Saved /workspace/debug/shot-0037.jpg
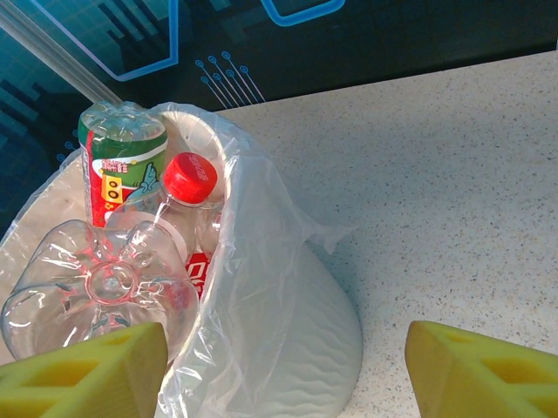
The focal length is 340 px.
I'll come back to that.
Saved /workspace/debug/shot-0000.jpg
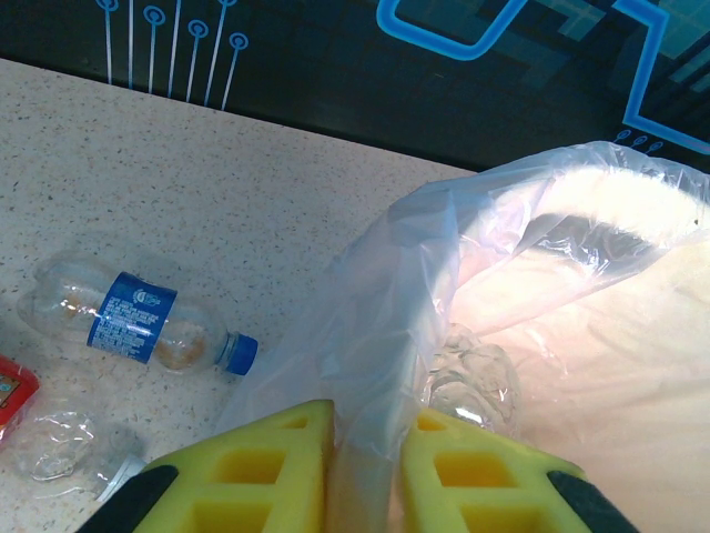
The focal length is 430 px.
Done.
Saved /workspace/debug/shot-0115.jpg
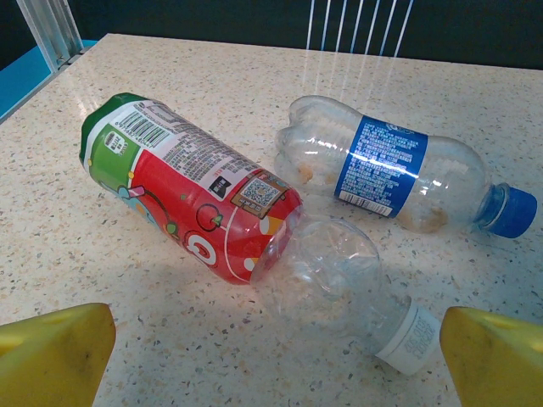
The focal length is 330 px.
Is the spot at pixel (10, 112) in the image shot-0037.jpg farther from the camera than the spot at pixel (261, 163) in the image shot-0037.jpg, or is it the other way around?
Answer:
the spot at pixel (10, 112) in the image shot-0037.jpg
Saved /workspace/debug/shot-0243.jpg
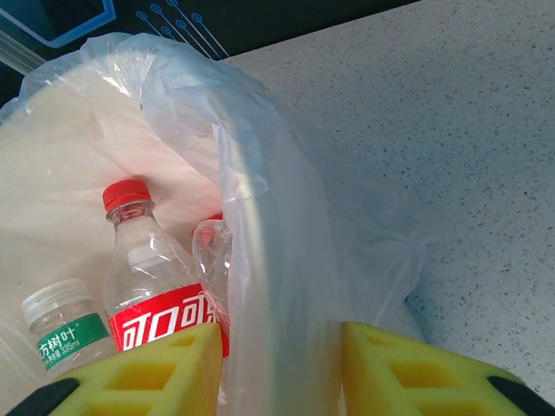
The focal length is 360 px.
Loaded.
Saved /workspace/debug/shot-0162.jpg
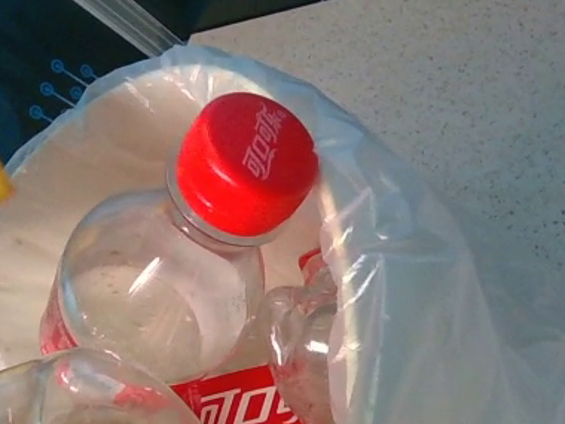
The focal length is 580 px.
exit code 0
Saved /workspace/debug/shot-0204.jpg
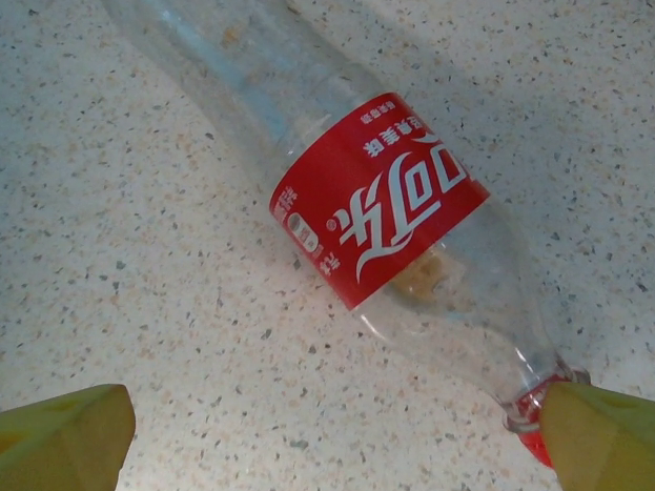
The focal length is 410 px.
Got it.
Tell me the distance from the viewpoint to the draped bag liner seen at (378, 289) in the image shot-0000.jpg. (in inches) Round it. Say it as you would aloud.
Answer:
four inches
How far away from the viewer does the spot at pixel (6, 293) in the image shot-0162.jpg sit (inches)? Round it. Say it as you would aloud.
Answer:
eleven inches
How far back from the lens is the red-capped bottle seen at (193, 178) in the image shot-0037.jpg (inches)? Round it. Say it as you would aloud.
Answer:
eight inches
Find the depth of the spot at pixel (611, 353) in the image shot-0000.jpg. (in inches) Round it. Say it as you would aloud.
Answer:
ten inches
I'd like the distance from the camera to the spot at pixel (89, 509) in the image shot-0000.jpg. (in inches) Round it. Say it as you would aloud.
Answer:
eleven inches
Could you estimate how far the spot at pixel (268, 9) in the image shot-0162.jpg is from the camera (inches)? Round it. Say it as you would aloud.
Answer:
thirty inches
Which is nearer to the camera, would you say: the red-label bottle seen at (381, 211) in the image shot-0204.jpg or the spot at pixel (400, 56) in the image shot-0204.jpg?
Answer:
the red-label bottle seen at (381, 211) in the image shot-0204.jpg
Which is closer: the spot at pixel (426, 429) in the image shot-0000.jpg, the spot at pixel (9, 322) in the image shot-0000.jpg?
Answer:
the spot at pixel (426, 429) in the image shot-0000.jpg
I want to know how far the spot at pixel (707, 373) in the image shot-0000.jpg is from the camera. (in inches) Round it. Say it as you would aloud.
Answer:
nine inches
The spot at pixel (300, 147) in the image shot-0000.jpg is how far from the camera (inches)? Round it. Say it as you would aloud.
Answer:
nineteen inches
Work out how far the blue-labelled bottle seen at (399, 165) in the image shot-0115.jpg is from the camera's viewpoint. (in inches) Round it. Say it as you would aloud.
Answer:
seven inches
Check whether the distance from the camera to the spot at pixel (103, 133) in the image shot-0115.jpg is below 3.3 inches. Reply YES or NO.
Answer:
NO
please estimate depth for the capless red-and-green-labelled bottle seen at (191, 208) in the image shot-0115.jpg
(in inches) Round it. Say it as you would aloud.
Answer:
six inches
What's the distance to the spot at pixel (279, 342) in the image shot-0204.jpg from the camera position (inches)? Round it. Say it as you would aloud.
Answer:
seven inches
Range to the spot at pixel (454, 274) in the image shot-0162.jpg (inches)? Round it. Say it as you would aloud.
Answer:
four inches
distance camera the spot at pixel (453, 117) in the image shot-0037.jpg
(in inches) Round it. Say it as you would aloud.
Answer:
nineteen inches
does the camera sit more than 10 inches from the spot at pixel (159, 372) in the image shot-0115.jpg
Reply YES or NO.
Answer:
NO
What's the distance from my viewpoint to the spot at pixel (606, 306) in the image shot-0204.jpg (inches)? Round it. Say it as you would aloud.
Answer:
seven inches
